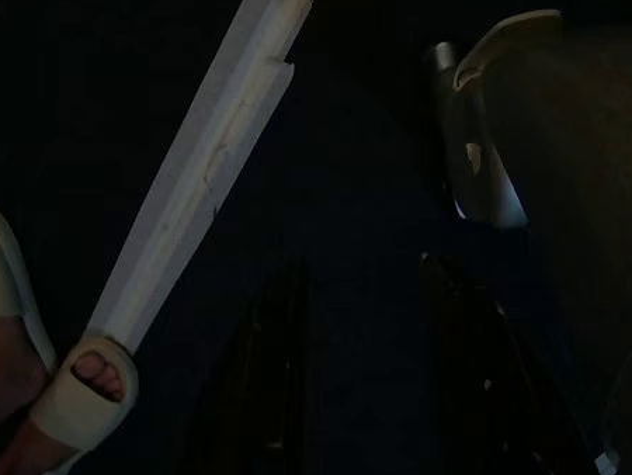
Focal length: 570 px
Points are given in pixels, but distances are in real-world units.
distance from pixel (68, 385) to pixel (308, 158) is roughly 39 cm
Looking through the camera, pixel (58, 434) is about 69 cm away.
The camera is separated from pixel (363, 117) by 55 cm.
The depth of pixel (257, 47) is 55 cm.
For pixel (158, 24) versus pixel (68, 385), closer to the camera is pixel (158, 24).
